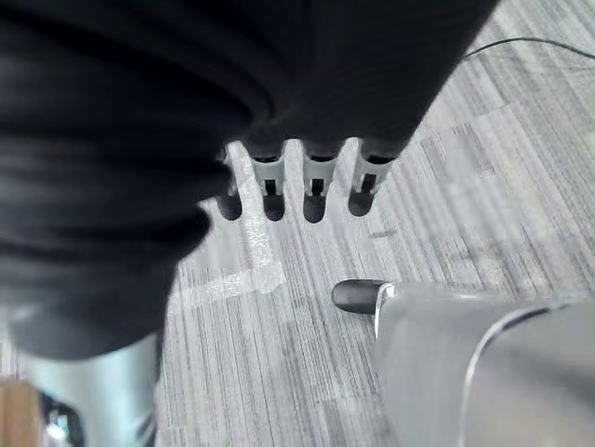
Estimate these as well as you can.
The camera is separated from the surface at (559, 235) by 551 mm.
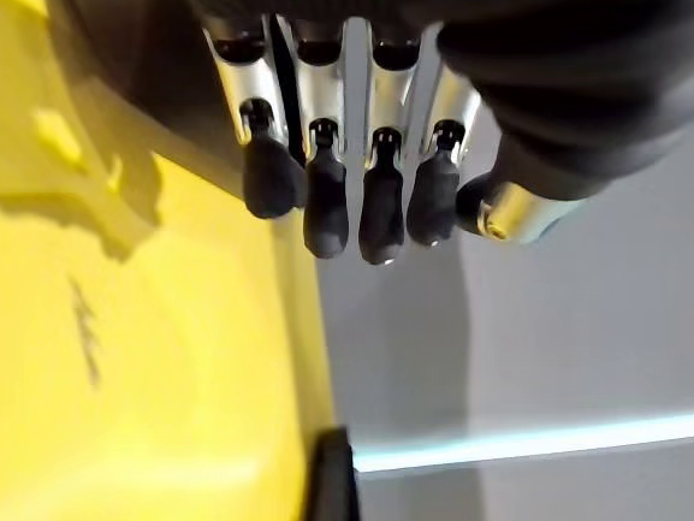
The camera is separated from the surface at (236, 113) by 109 mm.
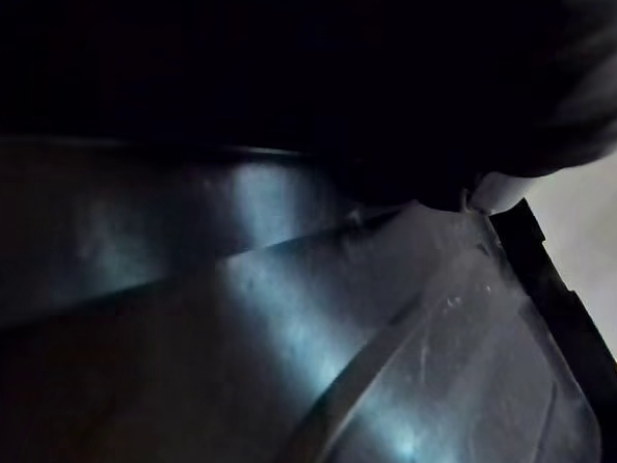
The camera is separated from the surface at (329, 207) by 85 mm.
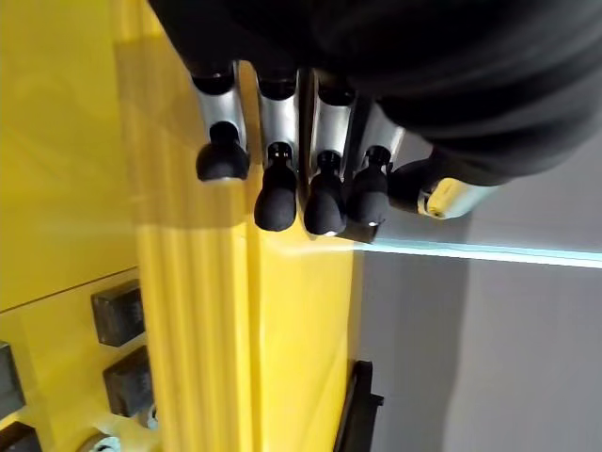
The camera is separated from the surface at (307, 365) by 214 mm.
